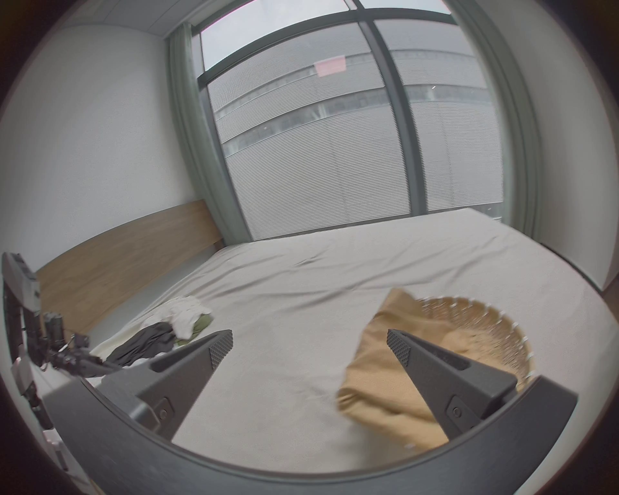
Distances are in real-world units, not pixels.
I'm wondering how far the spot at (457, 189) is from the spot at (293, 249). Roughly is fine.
1.14m
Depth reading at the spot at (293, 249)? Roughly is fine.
0.95m
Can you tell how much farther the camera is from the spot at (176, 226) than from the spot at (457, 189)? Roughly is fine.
0.17m
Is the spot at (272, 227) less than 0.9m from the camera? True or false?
False
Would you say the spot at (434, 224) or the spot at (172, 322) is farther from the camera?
The spot at (434, 224)
